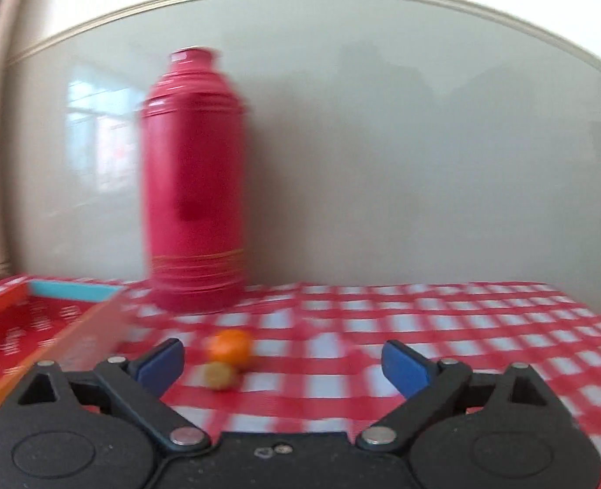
- So how far away from us is the counter at (467, 328) in this picture (centimetres)? Leave out the unit.
= 35.4
- Estimate the real-world distance between the thermos at (194, 188) and the counter at (467, 328). (Unit: centimetres) Leave out the unit.
= 36.6
- Identify whichever of pixel (225, 386) and the thermos at (194, 188) lies farther from the camera.
= thermos at (194, 188)
- Need depth of pixel (388, 319) from the camera. (Unit: centimetres) Leave out the unit.
= 38.4
- Which of pixel (307, 480) and pixel (469, 208) is at the greater distance from the camera?
= pixel (469, 208)
- Estimate how far from the lens pixel (488, 346) is. (Unit: centimetres) Leave out the unit.
= 30.7
- Depth estimate for pixel (178, 293), please. (Unit: centimetres) Leave out the unit.
= 38.3
